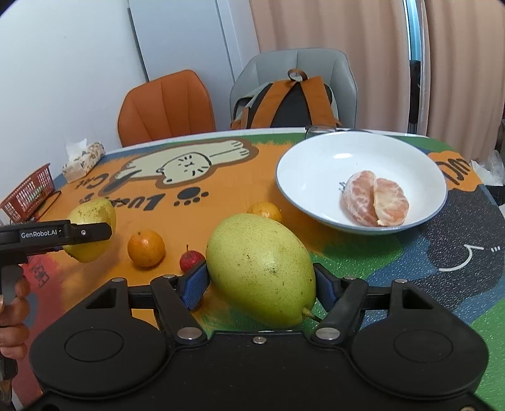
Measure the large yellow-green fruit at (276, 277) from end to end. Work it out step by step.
Physical size ~ 6.6 cm
Endpoints: (211, 233), (314, 303)
Apparent size = sqrt((314 - 211)**2 + (303 - 233)**2) = 125 px
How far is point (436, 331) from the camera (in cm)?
4.6
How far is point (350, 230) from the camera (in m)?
0.192
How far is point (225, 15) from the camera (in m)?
0.779
